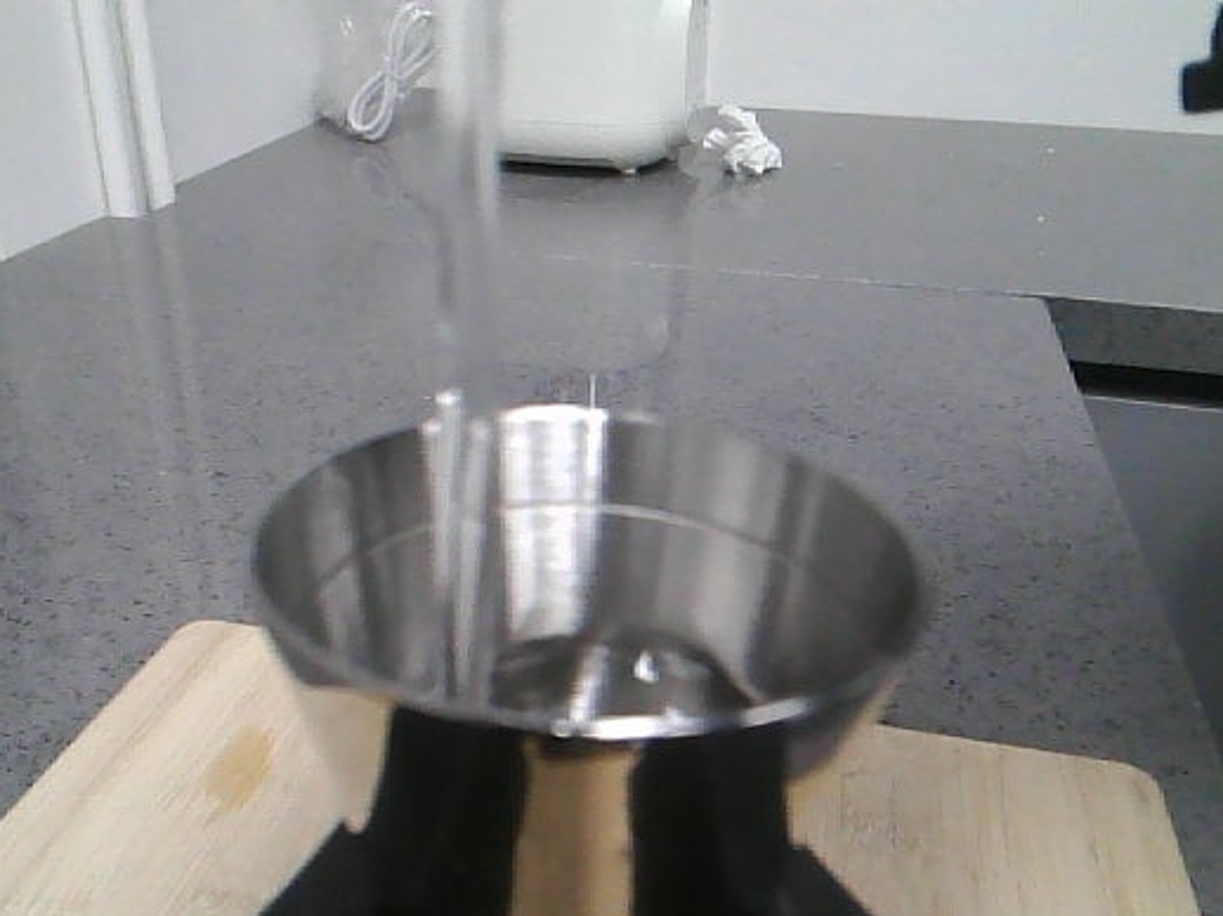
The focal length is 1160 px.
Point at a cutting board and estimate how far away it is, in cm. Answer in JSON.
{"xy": [1023, 867], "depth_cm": 27.4}
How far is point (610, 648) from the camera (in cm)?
10.7
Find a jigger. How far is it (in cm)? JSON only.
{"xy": [619, 624], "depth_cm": 10.7}
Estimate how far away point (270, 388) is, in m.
0.560
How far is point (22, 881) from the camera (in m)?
0.264
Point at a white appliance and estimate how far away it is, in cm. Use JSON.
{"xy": [603, 76], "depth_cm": 90.9}
